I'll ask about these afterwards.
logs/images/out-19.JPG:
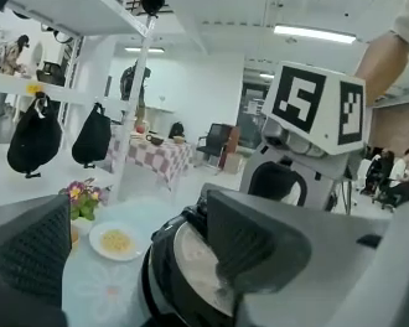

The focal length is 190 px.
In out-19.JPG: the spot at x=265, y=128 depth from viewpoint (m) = 0.2
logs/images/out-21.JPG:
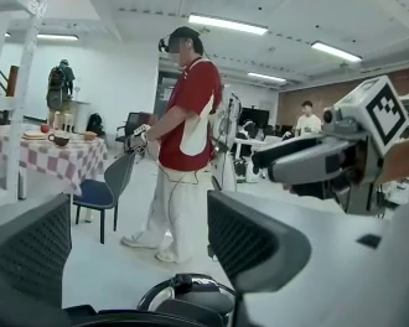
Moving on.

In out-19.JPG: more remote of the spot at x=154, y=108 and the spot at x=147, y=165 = spot at x=154, y=108
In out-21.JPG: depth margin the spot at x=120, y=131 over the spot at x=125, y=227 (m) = 2.0
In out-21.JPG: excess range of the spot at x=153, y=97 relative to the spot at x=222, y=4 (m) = 1.8
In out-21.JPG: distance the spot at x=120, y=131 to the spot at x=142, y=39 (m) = 2.3
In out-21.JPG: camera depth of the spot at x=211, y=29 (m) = 3.0
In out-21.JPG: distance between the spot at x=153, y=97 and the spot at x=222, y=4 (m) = 2.5
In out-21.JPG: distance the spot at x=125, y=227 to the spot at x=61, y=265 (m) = 1.8
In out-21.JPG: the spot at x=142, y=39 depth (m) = 3.5
